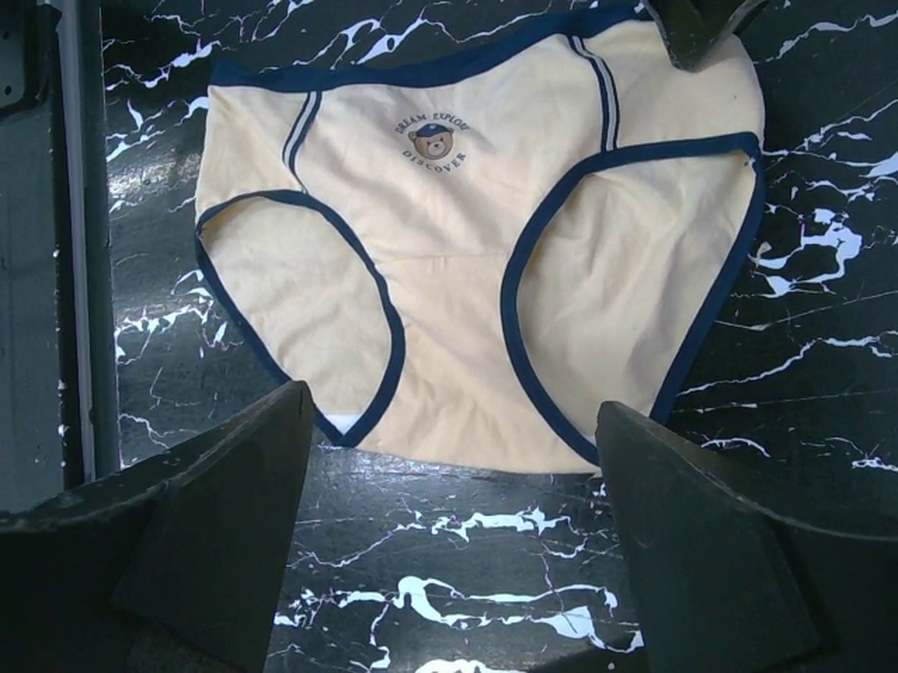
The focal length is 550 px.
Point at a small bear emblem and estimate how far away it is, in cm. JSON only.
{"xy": [431, 140], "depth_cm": 27.2}
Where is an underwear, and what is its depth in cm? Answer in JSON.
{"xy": [487, 241], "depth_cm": 25.3}
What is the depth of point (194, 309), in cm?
31.8
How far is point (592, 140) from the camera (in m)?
0.25
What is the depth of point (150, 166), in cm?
33.6
